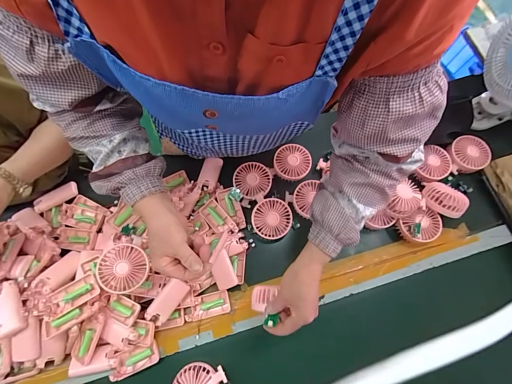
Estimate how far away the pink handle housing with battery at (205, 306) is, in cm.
55.0
